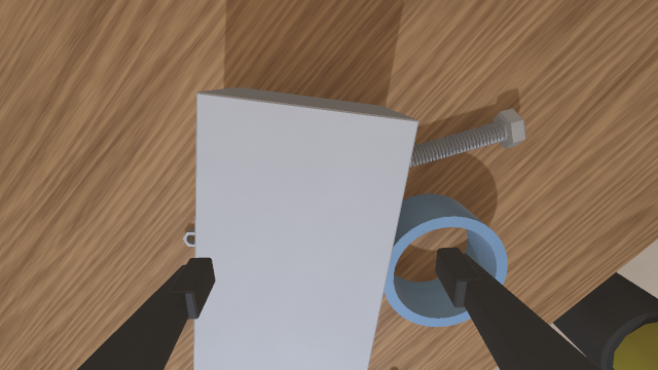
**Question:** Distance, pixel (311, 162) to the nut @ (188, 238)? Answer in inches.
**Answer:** Approx. 6.4 inches

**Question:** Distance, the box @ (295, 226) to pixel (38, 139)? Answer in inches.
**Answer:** Approx. 8.6 inches

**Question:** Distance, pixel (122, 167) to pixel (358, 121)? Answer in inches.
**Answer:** Approx. 7.8 inches

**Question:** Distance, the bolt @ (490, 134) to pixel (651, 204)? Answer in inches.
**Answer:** Approx. 6.8 inches

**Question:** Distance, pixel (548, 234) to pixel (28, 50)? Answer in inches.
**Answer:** Approx. 16.7 inches

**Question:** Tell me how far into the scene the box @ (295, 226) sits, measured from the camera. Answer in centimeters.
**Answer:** Approx. 17.5 centimeters

